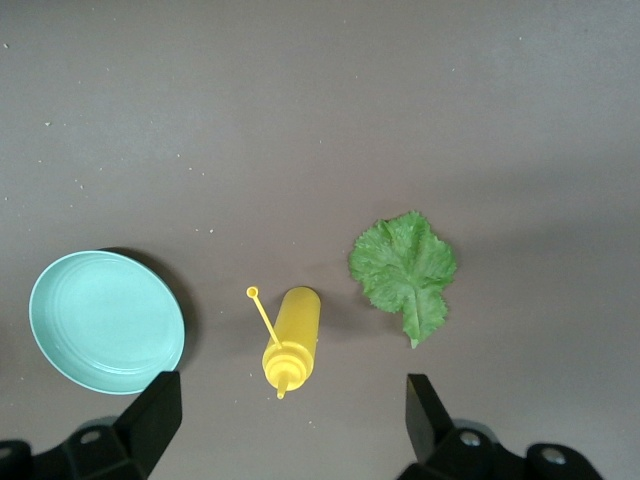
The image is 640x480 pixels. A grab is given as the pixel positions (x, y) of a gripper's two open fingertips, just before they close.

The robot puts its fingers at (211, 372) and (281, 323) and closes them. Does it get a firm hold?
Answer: No

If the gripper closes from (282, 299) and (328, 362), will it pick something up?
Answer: No

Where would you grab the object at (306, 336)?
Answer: [[250, 331], [307, 393]]

